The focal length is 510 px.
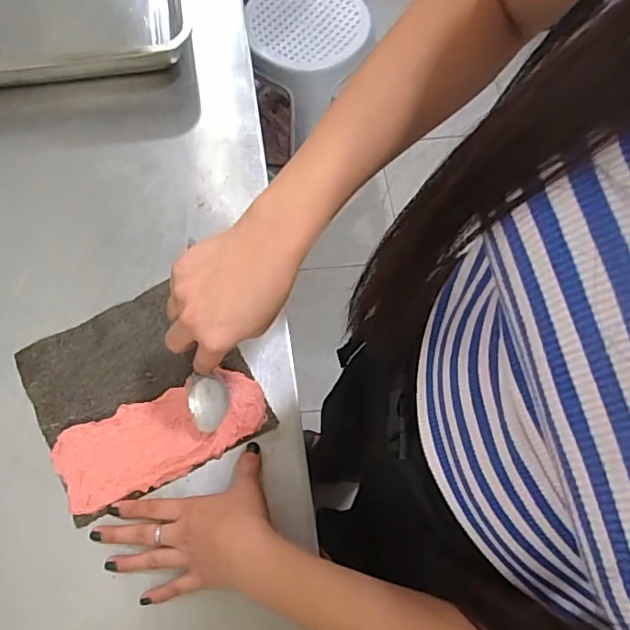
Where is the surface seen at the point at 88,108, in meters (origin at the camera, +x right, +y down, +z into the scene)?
(-0.275, -0.246, 0.596)

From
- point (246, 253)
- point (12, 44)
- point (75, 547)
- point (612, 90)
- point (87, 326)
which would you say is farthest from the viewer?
point (12, 44)

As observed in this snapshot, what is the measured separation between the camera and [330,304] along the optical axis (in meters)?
1.354

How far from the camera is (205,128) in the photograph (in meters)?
0.592

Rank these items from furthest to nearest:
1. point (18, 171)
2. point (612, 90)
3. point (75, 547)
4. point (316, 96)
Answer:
point (316, 96) > point (18, 171) > point (75, 547) > point (612, 90)

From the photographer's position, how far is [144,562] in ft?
1.288

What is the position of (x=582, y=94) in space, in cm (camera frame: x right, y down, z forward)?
(6.9, -5.8, 15.9)

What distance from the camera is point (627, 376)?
15.4 centimetres

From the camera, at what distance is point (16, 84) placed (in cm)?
57.0

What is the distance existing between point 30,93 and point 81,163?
0.128 m

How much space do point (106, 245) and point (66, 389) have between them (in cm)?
16.2

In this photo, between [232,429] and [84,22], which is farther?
[84,22]

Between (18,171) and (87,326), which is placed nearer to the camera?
(87,326)

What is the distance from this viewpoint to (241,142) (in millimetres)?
587

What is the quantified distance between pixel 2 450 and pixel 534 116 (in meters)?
0.470

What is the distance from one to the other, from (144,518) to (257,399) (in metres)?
0.144

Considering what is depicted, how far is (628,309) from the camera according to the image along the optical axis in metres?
0.155

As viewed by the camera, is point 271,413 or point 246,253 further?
point 271,413

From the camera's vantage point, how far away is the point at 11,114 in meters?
0.580

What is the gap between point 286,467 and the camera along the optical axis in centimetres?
44.9

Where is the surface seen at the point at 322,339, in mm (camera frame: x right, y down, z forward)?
(6, 66, 1337)

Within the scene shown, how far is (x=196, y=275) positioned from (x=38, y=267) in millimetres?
263

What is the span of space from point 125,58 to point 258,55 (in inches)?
23.69
